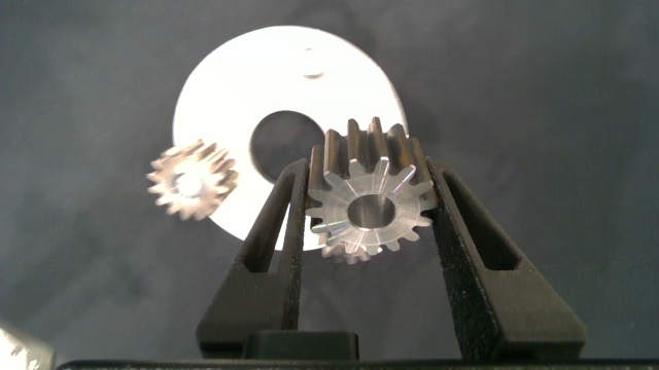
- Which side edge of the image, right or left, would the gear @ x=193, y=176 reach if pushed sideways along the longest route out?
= right
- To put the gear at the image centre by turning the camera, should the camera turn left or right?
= left
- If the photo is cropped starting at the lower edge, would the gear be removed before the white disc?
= yes
